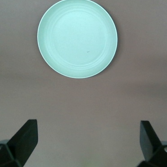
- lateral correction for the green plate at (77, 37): Left
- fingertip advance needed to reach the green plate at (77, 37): 35.6cm
